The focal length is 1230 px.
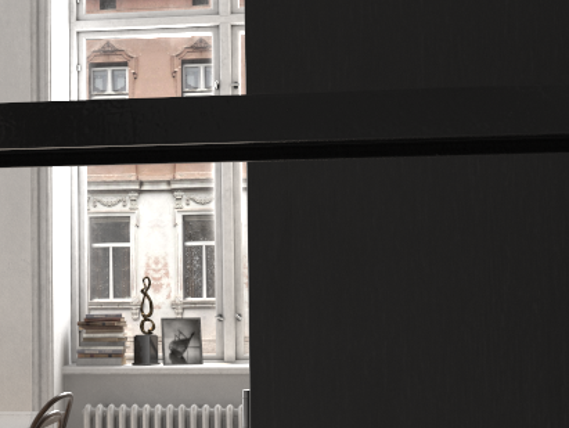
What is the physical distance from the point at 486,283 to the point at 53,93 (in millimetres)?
5546

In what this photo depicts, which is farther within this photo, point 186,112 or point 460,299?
point 460,299

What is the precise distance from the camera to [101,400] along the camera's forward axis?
6.62 metres

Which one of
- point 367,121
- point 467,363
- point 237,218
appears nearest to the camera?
point 367,121

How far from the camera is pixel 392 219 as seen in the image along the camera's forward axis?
1182mm

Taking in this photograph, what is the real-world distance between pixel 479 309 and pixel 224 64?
19.2ft

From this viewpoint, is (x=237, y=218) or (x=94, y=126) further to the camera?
(x=237, y=218)

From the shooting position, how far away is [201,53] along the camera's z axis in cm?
698

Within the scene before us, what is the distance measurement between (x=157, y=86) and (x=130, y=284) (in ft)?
3.73

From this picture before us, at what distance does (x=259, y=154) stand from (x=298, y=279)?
552 mm

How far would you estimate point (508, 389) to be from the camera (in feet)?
3.83

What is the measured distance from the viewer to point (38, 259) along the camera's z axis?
6388 mm

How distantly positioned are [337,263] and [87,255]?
5.85 meters

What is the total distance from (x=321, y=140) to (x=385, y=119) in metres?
0.03

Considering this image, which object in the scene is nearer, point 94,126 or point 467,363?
point 94,126

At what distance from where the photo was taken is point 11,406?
20.8 feet

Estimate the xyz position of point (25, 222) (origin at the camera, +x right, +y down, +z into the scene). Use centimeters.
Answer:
(-137, 4, 642)

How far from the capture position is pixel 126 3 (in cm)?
701

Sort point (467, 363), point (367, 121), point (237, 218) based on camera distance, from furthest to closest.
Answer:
point (237, 218), point (467, 363), point (367, 121)

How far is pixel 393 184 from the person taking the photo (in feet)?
3.88

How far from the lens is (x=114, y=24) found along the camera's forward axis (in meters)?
6.95

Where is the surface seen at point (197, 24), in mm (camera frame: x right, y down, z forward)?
(-494, -1070, 6940)

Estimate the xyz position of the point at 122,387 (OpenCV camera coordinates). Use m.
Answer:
(-0.88, 0.94, 6.62)
